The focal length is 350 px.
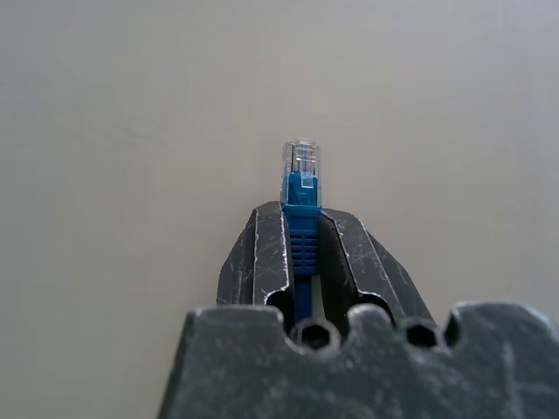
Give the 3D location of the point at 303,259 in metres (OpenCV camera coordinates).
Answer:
(0.007, 0.013, 0.089)

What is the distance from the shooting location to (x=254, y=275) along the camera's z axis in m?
0.064

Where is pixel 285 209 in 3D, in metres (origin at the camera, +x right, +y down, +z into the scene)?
(0.003, 0.000, 0.091)

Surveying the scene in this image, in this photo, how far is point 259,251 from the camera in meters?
0.070

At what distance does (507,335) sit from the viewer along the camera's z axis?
0.159 ft

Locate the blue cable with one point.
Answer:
(301, 218)

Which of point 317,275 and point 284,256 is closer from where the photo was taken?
point 284,256

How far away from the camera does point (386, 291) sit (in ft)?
0.204

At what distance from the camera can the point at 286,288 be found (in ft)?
0.199

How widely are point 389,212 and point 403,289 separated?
0.147 ft

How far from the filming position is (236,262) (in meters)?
0.070

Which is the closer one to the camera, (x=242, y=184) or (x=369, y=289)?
(x=369, y=289)

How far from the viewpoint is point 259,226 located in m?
0.080

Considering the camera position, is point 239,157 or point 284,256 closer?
point 284,256

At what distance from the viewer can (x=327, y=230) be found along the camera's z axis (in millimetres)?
83

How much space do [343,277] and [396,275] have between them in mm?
10
